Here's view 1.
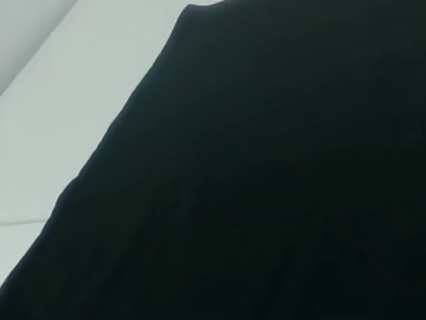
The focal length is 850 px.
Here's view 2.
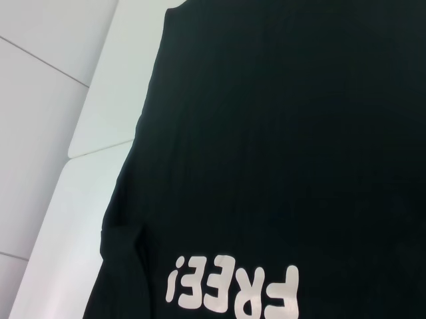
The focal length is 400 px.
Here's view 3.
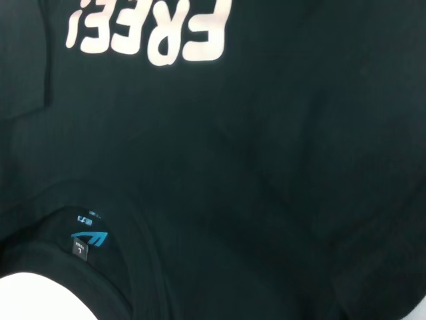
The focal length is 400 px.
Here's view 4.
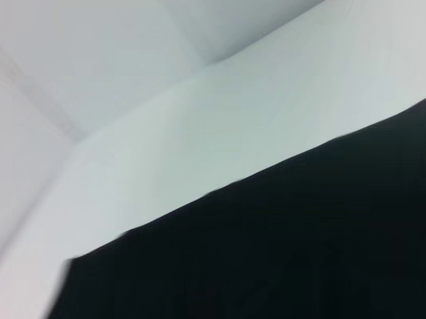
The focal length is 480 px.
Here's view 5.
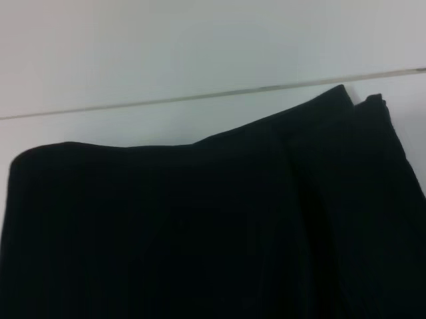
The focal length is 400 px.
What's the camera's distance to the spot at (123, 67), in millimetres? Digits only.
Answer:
402
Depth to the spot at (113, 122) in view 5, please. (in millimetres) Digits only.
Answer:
368
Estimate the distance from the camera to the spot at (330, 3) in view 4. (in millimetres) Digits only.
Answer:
794
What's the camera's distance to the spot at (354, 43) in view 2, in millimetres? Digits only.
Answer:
397
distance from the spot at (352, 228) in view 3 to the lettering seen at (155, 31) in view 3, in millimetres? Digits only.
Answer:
200
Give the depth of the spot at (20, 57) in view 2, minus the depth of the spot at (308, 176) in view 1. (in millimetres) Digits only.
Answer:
317
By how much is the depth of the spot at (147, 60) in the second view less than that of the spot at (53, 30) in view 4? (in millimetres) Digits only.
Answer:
210
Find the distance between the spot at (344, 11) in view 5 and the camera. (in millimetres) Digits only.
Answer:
321
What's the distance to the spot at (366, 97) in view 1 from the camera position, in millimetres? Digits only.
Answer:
526
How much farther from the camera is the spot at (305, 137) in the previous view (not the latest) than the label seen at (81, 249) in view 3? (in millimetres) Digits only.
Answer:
253
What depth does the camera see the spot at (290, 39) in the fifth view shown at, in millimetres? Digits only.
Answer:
330
